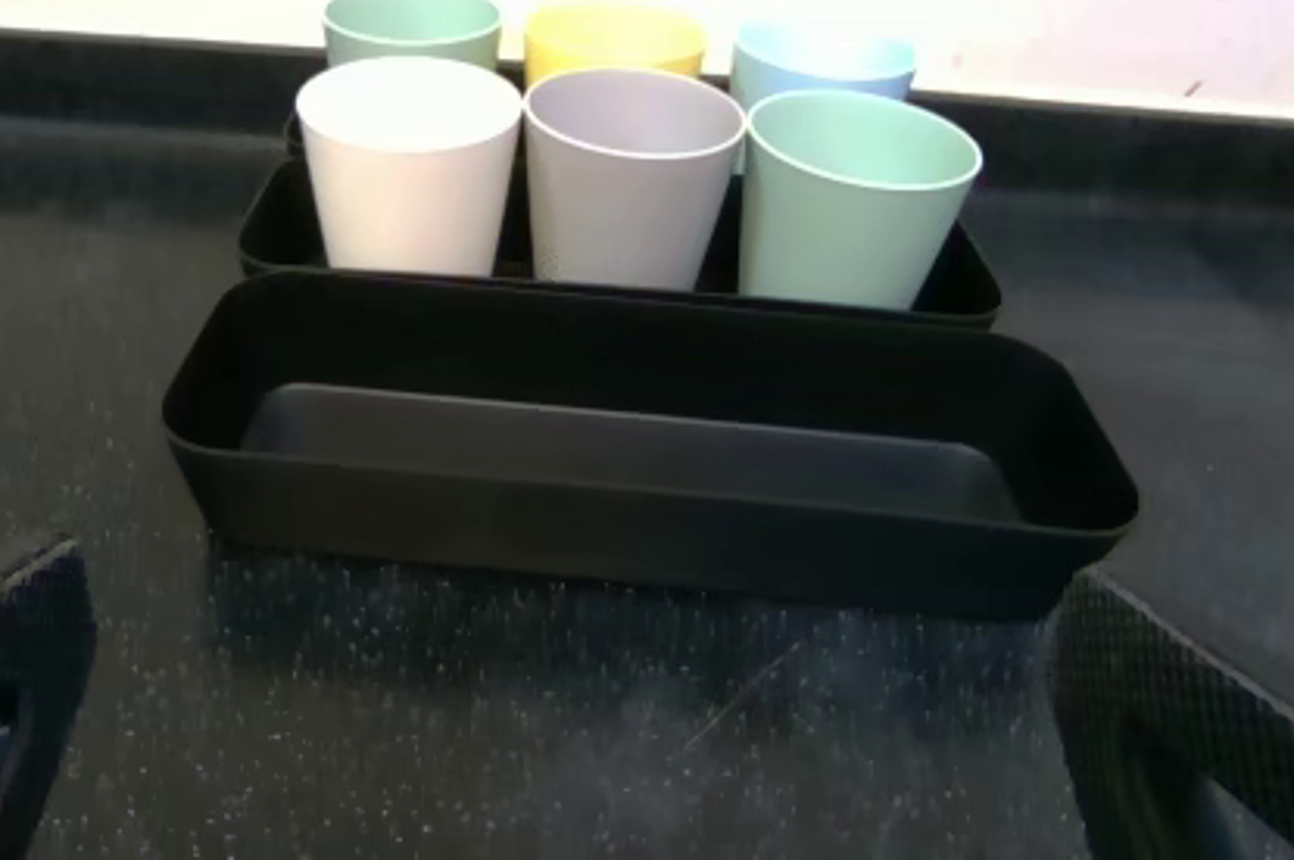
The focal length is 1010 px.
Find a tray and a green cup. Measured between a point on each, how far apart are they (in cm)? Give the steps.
Tray: at (472, 425), depth ~ 33.5 cm
Green cup: at (855, 238), depth ~ 32.1 cm
Difference in the image plane ~ 13.7 cm
Depth difference = 33.5 - 32.1 = 1.4 cm
Total distance = sqrt(difference in the image plane**2 + depth difference**2) = sqrt(13.7**2 + 1.4**2) = 13.8 cm
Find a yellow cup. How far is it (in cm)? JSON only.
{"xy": [584, 35], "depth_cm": 42.3}
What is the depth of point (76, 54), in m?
0.487
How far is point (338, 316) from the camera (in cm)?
33.0
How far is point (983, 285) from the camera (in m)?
0.346
